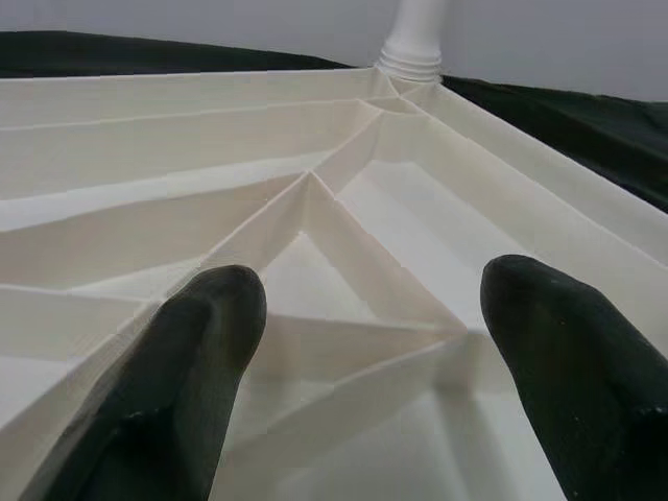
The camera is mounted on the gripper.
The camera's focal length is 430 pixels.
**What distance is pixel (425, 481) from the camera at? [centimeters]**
It's roughly 11.6 cm from the lens.

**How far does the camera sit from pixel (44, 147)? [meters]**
Estimated at 0.163 m.

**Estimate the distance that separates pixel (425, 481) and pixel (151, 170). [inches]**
About 6.5 in.

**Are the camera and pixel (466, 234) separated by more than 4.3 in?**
yes

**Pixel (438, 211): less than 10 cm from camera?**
no

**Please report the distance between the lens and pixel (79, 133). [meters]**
Maybe 0.170 m.

